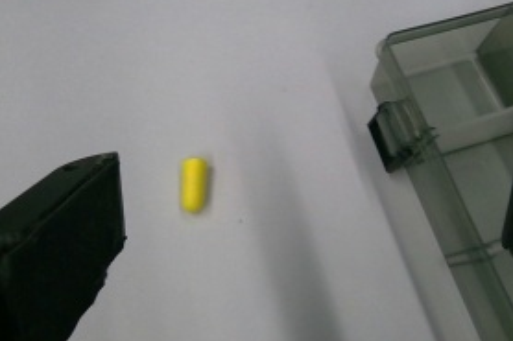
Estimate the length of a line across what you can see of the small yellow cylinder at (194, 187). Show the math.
True span ≈ 2.5 cm
Edge pixels: (194, 159), (194, 212)
Apparent span = 212 - 159 = 53 px
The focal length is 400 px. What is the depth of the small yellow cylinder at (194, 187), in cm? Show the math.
Distance from the camera = focal length * true span / apparent span = 400 * 2.5 / 53 = 18.9 cm
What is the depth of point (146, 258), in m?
0.186
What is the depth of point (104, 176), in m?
0.080
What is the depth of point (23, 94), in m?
0.222
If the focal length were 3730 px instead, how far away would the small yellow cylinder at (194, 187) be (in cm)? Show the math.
Distance from the camera = focal length * true span / apparent span = 3730 * 2.5 / 53 = 175.9 cm
